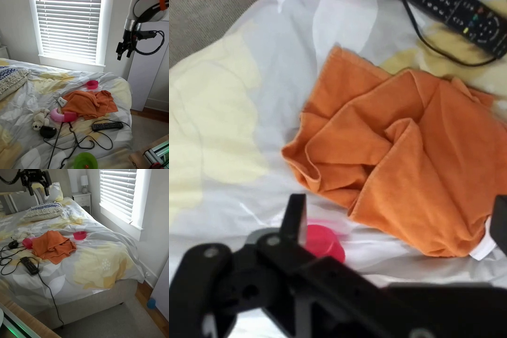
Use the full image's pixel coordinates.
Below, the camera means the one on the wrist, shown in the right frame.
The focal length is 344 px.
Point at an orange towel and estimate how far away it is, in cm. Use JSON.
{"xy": [420, 155], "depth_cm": 55.1}
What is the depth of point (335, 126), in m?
0.562
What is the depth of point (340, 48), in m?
0.531
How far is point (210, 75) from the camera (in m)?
0.544
